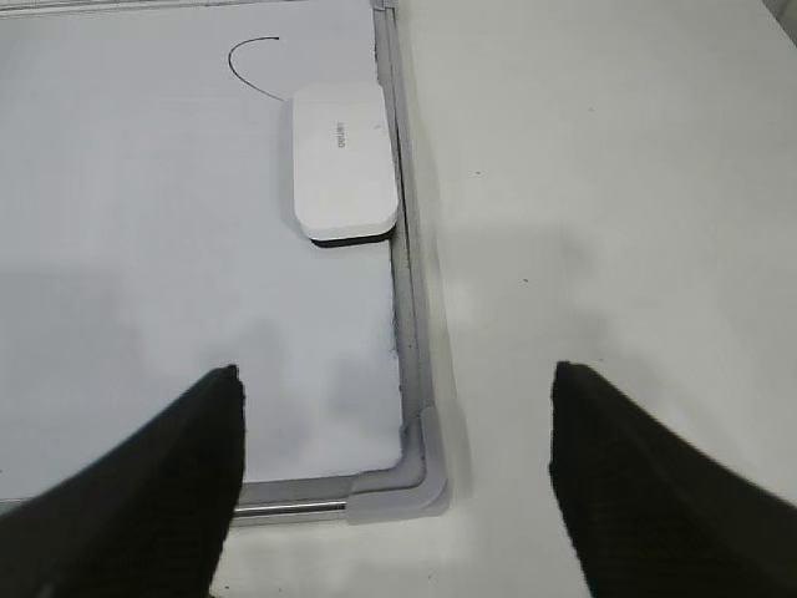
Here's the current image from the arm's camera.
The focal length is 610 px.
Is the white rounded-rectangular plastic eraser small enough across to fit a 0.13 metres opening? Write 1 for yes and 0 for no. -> 1
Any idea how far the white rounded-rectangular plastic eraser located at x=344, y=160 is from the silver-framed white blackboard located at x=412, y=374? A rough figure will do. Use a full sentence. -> In the real scene, the white rounded-rectangular plastic eraser and the silver-framed white blackboard are separated by 0.15 metres, point to point.
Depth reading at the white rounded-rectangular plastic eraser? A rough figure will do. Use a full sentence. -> The depth at the white rounded-rectangular plastic eraser is 0.39 metres.
